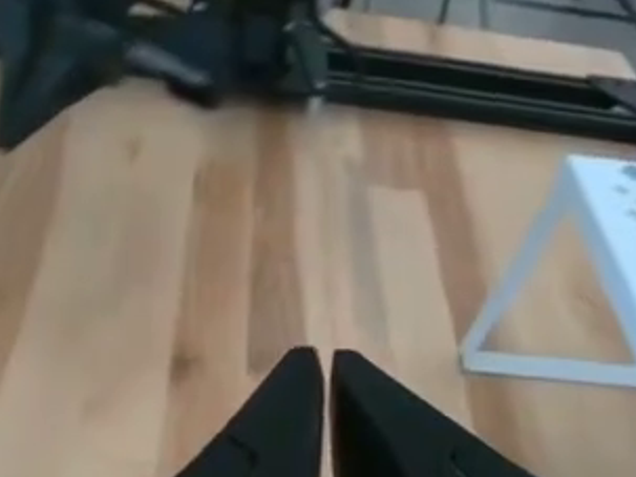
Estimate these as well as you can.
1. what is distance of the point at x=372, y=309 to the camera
It's 441 millimeters away.
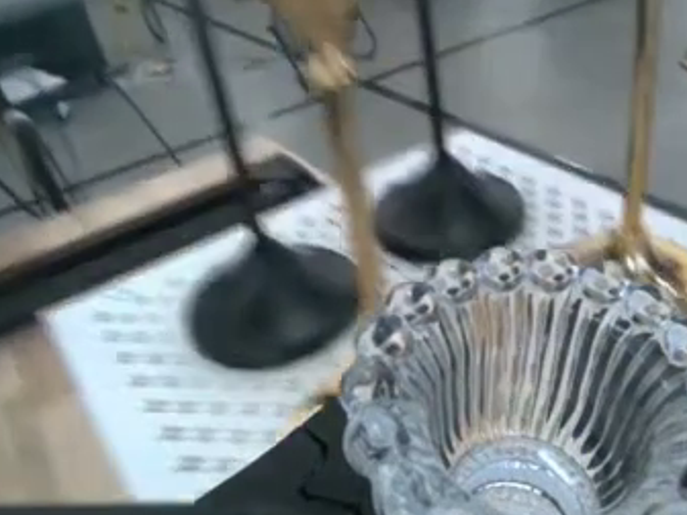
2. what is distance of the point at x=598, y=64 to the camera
It's 2908 millimeters away.
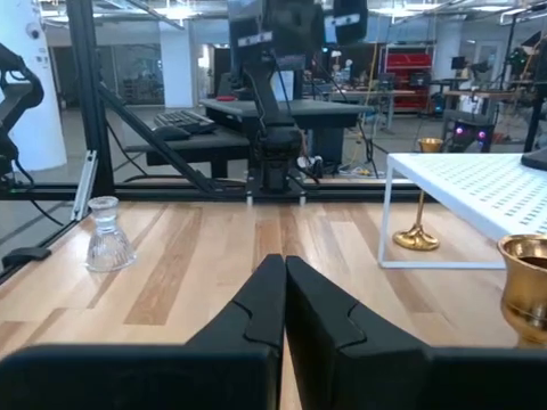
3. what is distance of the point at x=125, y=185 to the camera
It's 808 millimeters away.
